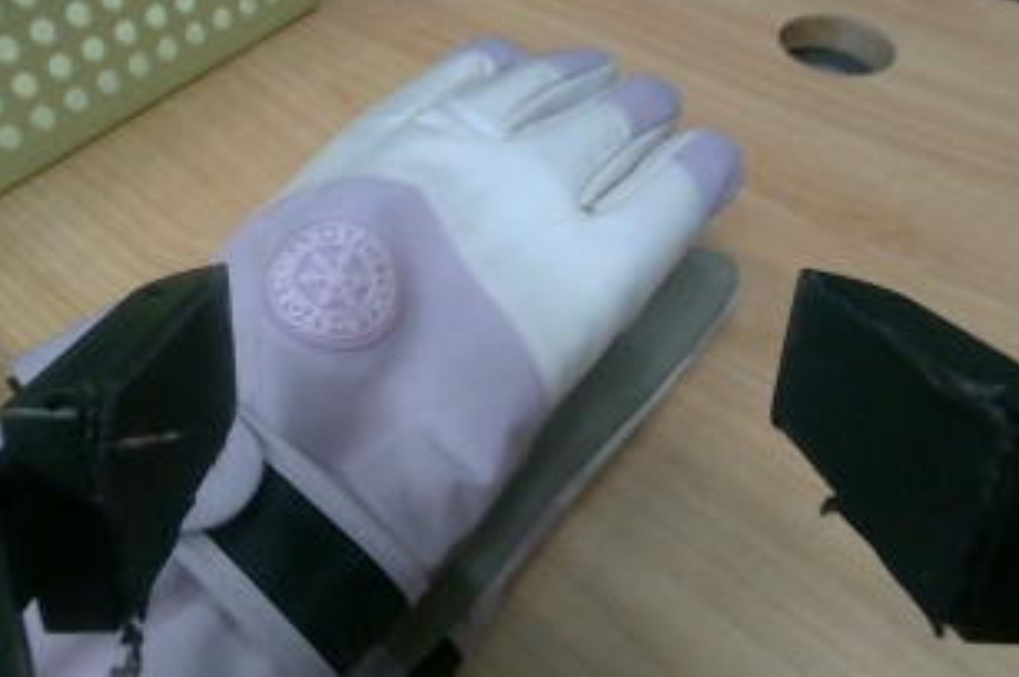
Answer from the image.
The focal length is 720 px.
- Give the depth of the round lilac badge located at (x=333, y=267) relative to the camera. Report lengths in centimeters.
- Roughly 15.1 centimeters from the viewpoint.
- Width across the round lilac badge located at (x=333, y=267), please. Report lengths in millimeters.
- My estimate is 26 millimeters.
